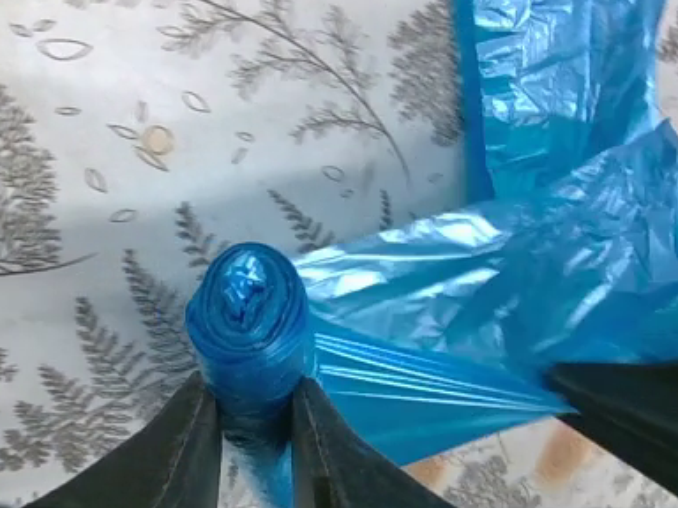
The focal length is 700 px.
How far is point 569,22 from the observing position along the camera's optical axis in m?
0.256

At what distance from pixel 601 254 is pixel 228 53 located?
0.159m

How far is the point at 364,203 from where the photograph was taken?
0.228 m

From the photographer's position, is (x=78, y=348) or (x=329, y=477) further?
(x=78, y=348)

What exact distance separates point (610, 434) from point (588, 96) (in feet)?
0.441

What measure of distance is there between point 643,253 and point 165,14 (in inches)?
7.93

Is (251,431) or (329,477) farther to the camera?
(251,431)

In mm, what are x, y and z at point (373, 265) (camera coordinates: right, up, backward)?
(10, -4, -212)

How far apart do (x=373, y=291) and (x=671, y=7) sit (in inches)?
7.13

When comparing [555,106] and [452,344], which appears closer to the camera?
[452,344]

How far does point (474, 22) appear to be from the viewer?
0.760 feet

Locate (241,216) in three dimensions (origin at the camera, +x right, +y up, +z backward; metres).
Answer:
(-0.029, 0.011, -0.200)

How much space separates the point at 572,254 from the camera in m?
0.259

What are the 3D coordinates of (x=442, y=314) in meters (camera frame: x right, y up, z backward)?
(0.033, -0.020, -0.227)

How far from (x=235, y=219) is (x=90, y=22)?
0.066 m

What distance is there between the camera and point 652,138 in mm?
287

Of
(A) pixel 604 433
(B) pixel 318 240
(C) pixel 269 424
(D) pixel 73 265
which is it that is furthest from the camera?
(B) pixel 318 240

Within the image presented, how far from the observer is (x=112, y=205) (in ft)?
0.575

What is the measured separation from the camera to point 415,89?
0.226m

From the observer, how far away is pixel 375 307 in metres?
0.211

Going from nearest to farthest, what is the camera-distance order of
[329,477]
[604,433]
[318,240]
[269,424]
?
1. [329,477]
2. [269,424]
3. [604,433]
4. [318,240]

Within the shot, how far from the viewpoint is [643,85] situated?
28.9 centimetres

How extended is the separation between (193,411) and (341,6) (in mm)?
132
